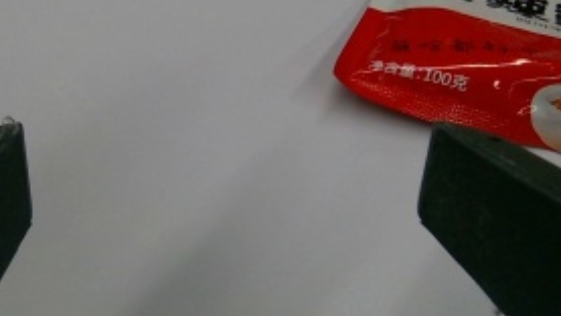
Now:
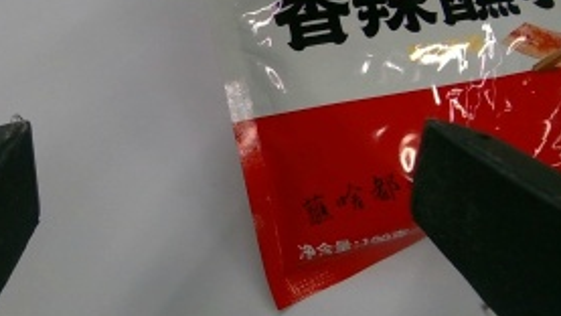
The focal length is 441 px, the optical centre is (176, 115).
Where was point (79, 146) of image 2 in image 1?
[160, 47]
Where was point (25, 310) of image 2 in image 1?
[109, 169]
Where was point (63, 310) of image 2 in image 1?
[144, 172]
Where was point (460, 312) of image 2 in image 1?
hidden
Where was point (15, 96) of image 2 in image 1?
[99, 3]
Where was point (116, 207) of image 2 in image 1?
[194, 97]
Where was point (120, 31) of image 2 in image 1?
out of view
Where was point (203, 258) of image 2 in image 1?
[275, 143]
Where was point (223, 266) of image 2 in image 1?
[294, 151]
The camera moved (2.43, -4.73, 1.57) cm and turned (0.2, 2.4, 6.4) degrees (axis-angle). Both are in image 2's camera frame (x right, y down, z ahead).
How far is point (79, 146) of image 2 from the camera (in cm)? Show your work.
Match in image 1: (160, 47)
Lens distortion: small
With the camera's turn undone = (160, 47) rotated by (-0.2, -2.4, -6.4) degrees = (134, 52)
Shift in y = 52 - 146 = -94 px
Pixels from centre = 52 - 115 = -63 px
Depth = (focal length * move down - pixels from centre * move ahead) / shift = (441 * (-4.73) - (-63) * 1.57) / (-94) = (-2085.93 - (-98.91)) / (-94) = -1987.02 / (-94) = 21.1 cm
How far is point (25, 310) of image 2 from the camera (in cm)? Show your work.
Match in image 1: (109, 169)
Lens distortion: small
With the camera's turn undone = (109, 169) rotated by (-0.2, -2.4, -6.4) degrees = (97, 179)
Shift in y = 179 - 310 = -131 px
Pixels from centre = 179 - 115 = 64 px
Depth = (focal length * move down - pixels from centre * move ahead) / shift = (441 * (-4.73) - 64 * 1.57) / (-131) = (-2085.93 - 100.48) / (-131) = -2186.41 / (-131) = 16.7 cm
